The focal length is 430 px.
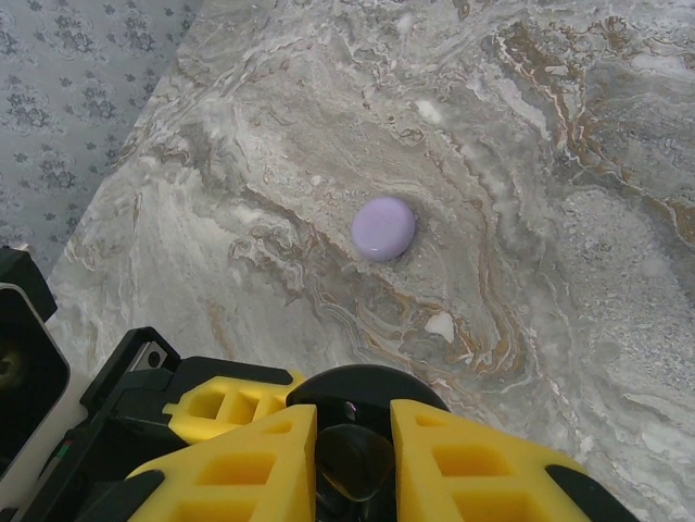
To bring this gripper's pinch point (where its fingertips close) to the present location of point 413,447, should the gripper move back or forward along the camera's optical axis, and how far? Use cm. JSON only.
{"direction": "back", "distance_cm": 2.4}

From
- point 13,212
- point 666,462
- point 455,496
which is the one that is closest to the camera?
point 455,496

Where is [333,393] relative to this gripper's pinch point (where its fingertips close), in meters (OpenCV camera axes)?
(-0.005, -0.002, 0.014)

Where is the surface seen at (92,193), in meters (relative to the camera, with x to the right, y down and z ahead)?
(-0.386, -0.103, 0.634)

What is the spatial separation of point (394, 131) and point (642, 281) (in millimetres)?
215

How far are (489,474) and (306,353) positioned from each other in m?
0.27

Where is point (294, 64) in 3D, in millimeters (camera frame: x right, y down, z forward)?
(-59, -213, 458)

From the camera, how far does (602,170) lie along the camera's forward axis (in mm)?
269

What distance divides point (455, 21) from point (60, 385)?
0.39 metres

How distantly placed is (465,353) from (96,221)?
51.0 cm

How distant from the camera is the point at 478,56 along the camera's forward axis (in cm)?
34.4

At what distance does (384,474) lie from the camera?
0.309 feet

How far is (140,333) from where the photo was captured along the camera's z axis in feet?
0.54

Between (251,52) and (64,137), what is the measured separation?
0.974ft

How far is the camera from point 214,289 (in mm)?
405

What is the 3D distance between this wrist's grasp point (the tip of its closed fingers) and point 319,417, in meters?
0.02

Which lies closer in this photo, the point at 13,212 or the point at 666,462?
the point at 666,462

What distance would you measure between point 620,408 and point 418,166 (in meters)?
0.21

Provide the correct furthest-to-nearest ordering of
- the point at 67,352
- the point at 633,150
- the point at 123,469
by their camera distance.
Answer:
the point at 67,352
the point at 633,150
the point at 123,469

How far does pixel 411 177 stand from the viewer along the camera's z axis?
338 millimetres

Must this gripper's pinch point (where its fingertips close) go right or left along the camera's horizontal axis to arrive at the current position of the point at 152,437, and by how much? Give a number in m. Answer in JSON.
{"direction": "left", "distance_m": 0.063}

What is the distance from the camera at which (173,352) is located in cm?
17.2

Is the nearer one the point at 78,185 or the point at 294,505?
the point at 294,505

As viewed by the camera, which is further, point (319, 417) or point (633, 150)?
point (633, 150)

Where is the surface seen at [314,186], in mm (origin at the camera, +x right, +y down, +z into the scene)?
(-31, -68, 386)

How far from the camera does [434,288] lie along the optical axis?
0.30 meters

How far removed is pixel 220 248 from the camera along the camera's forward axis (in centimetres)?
41.9
